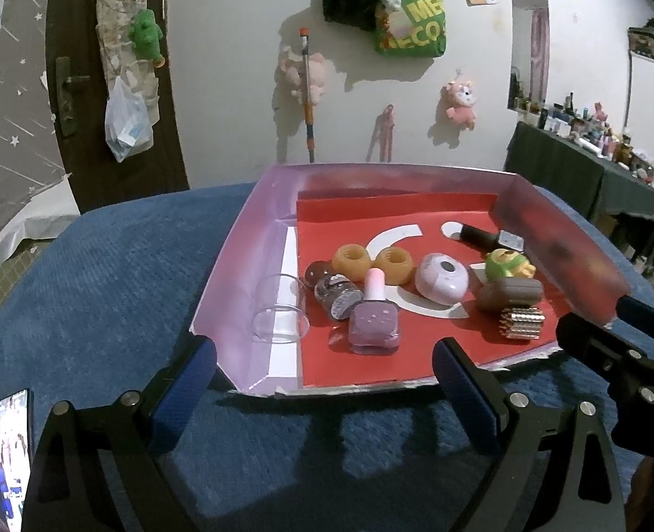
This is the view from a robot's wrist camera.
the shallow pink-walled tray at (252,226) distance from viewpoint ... 232 millimetres.
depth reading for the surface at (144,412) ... 58 millimetres.
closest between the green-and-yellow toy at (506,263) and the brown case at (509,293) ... The brown case.
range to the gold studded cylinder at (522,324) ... 169 millimetres.
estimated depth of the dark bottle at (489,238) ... 262 millimetres.
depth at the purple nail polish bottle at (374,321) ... 181 millimetres.
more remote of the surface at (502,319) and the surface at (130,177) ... The surface at (130,177).
